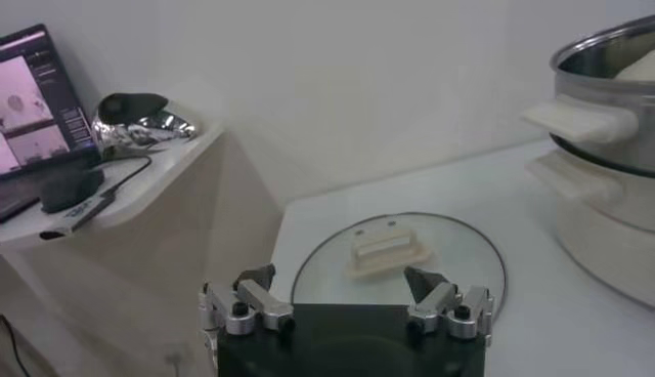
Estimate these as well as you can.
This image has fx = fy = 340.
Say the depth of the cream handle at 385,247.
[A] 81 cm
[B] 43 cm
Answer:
B
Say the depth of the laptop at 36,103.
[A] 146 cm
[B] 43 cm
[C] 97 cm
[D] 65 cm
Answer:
D
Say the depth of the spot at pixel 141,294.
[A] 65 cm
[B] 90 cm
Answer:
B
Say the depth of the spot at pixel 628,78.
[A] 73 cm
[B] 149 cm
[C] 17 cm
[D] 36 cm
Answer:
D
